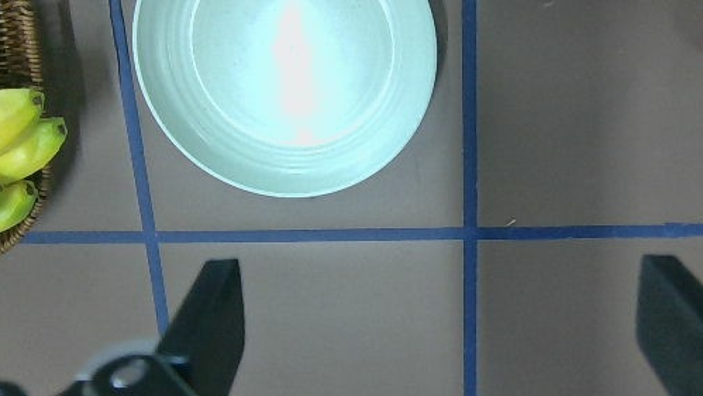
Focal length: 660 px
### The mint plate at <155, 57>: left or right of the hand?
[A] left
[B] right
[A] left

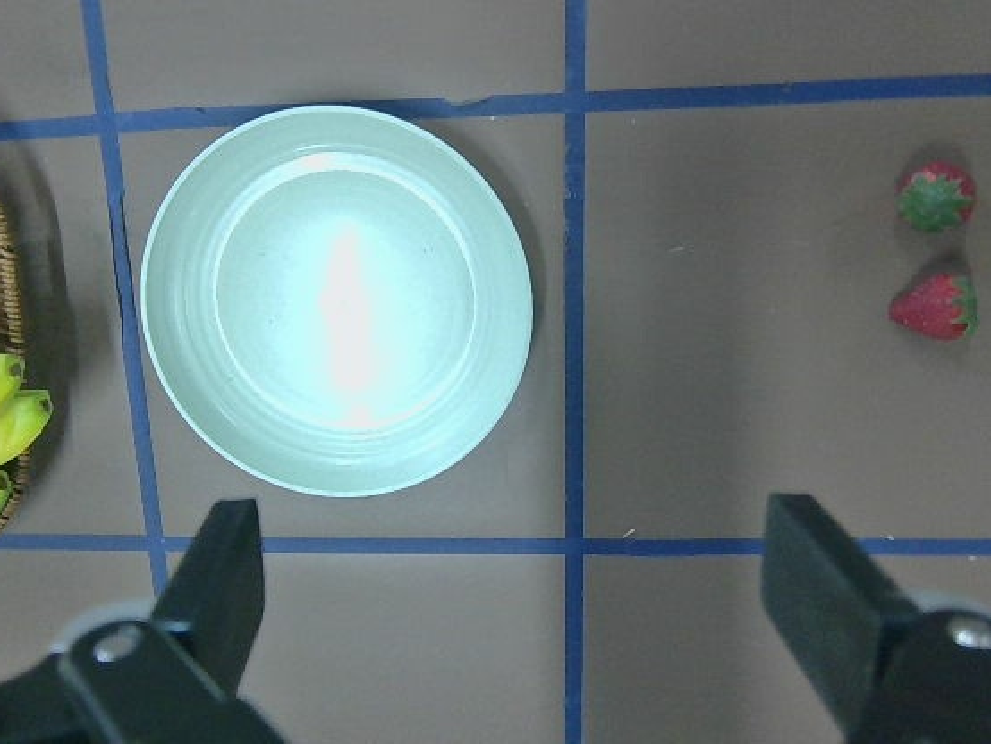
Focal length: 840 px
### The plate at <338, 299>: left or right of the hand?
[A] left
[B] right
[A] left

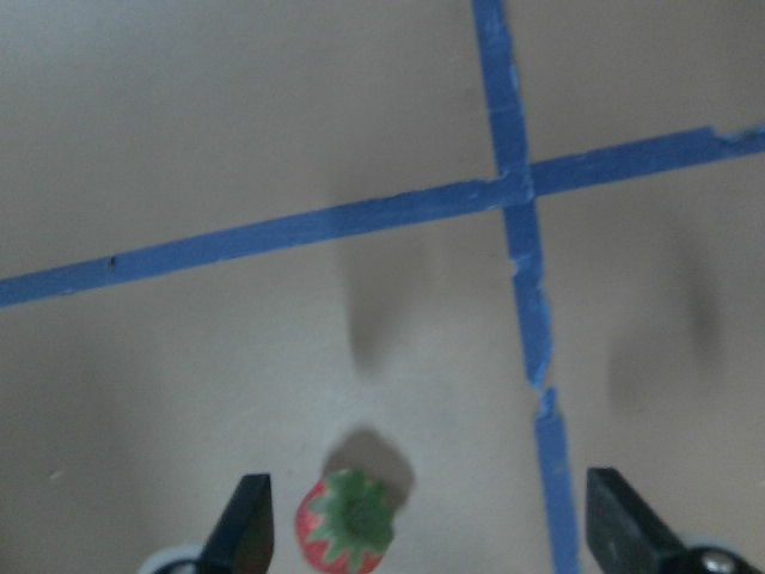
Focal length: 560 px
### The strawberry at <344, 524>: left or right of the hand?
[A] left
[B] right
[A] left

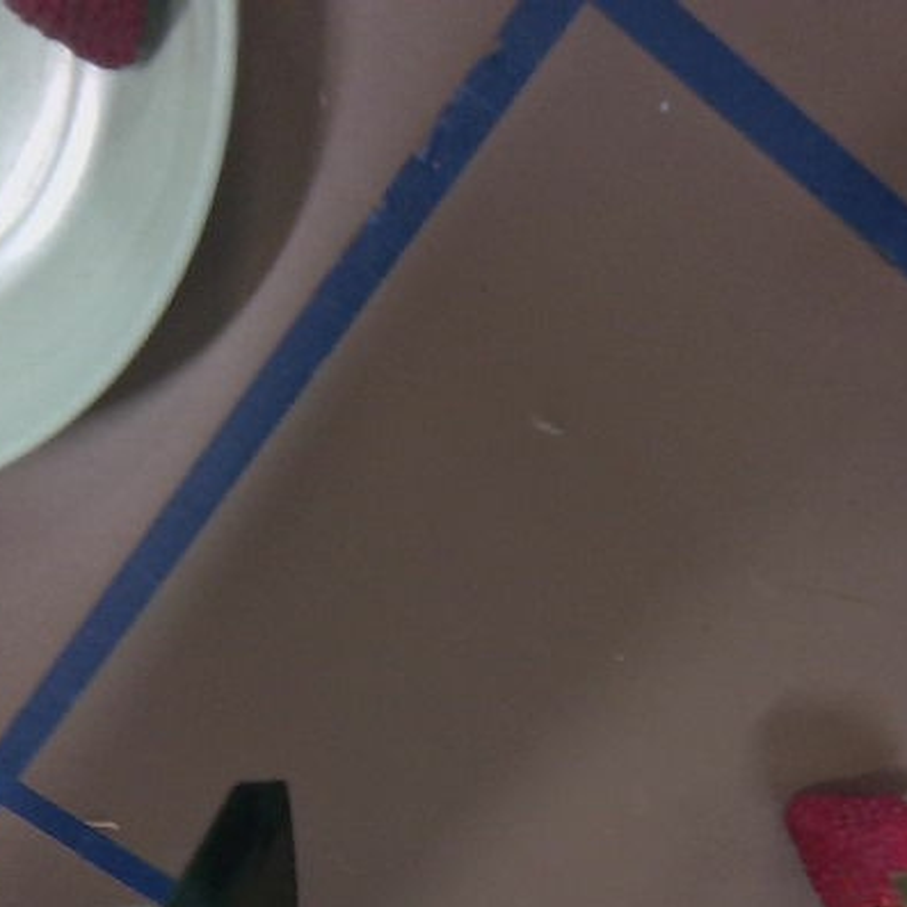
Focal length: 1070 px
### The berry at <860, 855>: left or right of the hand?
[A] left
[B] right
[B] right

